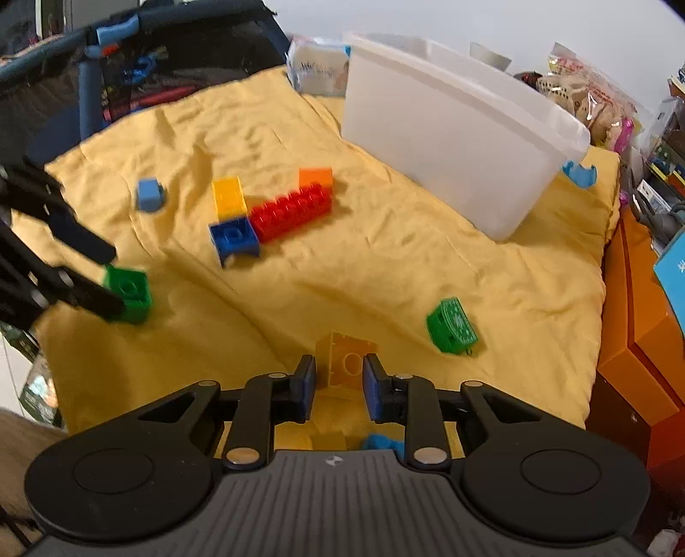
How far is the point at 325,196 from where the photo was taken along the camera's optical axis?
0.269 meters

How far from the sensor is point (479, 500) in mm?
42

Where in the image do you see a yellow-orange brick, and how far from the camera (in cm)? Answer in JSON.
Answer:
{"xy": [346, 362], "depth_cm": 13.5}

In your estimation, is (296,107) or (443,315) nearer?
(443,315)

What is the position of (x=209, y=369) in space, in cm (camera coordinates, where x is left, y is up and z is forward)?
(7.9, -4.9, 17.7)

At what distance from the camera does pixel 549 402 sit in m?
0.197

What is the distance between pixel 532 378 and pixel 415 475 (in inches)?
8.30

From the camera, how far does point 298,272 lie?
235mm

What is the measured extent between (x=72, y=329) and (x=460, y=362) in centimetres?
27.4

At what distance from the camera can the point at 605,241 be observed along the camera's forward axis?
362 mm

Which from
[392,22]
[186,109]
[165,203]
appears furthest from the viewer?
[392,22]

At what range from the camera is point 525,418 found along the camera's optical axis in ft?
0.225

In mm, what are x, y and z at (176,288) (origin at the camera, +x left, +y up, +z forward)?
(116, 0, 206)

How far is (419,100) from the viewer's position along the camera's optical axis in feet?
0.876

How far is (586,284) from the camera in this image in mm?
277

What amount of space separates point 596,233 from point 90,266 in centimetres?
58.2

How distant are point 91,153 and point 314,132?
293 millimetres

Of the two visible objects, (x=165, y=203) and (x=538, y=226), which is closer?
(x=165, y=203)
